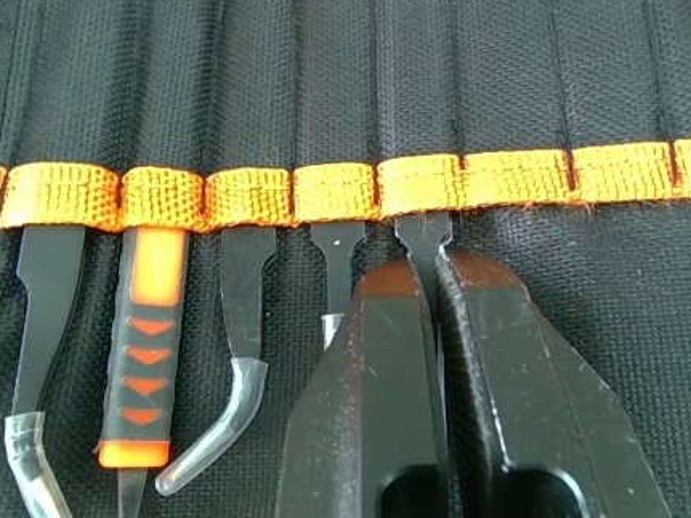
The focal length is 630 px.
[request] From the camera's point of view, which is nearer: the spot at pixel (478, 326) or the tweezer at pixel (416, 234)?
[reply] The spot at pixel (478, 326), by the look of it.
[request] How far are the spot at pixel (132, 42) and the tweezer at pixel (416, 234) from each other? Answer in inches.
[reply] approx 2.4 in
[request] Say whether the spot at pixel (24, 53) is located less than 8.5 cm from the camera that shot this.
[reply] Nope
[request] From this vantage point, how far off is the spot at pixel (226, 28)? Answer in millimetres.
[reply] The depth is 115 mm.
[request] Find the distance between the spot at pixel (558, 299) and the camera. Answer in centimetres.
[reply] Somewhere near 9.6 cm.
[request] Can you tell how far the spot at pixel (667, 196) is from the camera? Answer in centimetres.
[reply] Looks like 9.5 cm.
